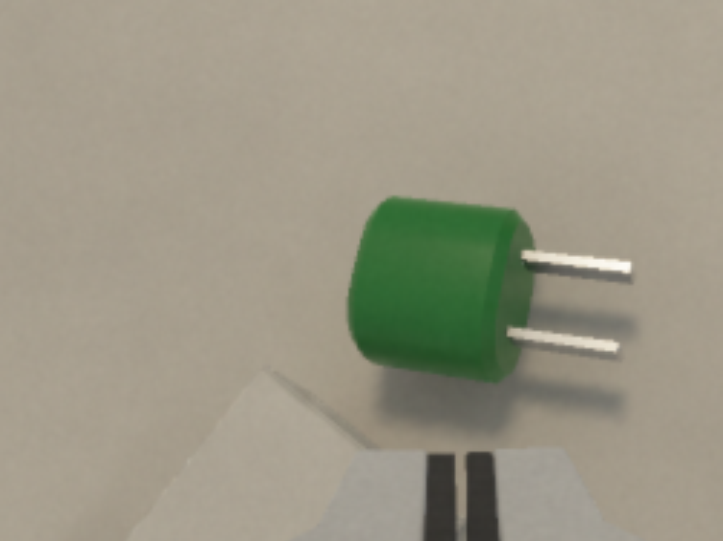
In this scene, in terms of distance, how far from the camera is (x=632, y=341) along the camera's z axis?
16.5 centimetres

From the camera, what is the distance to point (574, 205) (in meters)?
0.18

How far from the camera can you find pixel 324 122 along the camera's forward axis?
0.650 ft

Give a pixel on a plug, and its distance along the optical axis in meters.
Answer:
(459, 289), 0.151 meters

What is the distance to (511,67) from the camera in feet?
0.62

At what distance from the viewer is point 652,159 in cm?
17.4

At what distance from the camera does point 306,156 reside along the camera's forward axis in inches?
7.75

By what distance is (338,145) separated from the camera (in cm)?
19.5
